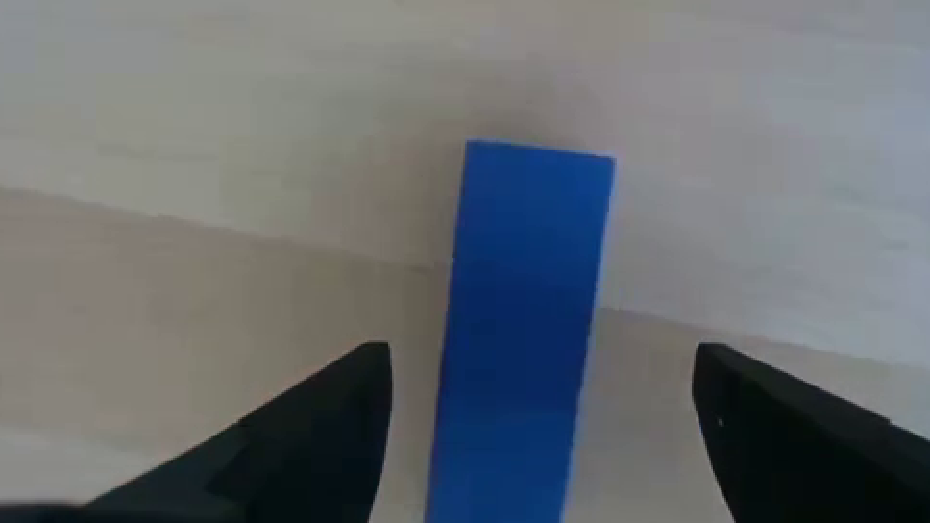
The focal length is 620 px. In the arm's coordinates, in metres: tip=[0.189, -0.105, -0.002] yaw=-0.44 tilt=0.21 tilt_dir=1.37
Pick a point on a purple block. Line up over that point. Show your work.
Purple block: pixel (517, 352)
Where the gripper would land: (553, 363)
Error right in the picture ≈ -0.006 m
Error up in the picture ≈ 0.005 m
Picture right, in the arm's axes = (cos(yaw), sin(yaw)) = (cos(-0.44), sin(-0.44)) = (0.905, -0.426)
Picture up, in the arm's axes = (-sin(yaw), cos(yaw)) = (0.426, 0.905)
Move = error right × picture right + error up × picture up = -0.006 × (0.905, -0.426) + 0.005 × (0.426, 0.905) = (-0.003, 0.007) m
Target = tip + move = (0.189, -0.105) + (-0.003, 0.007) = (0.186, -0.098) m
Distance to move = √((-0.003)² + 0.007²) = 0.008 m
Lined up before moving (within 0.02 m)? 0.008 < 0.02, so yes
